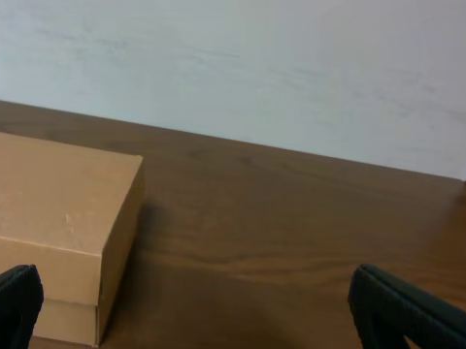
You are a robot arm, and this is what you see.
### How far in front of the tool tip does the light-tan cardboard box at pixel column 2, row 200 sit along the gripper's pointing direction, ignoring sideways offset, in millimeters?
118 millimeters

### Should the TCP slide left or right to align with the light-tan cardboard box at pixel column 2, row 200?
Left

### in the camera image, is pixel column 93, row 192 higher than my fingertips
Yes

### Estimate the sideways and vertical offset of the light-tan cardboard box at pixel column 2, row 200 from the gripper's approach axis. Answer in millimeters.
132 millimeters left, then 37 millimeters down

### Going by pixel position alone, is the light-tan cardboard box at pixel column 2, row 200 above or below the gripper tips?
Above

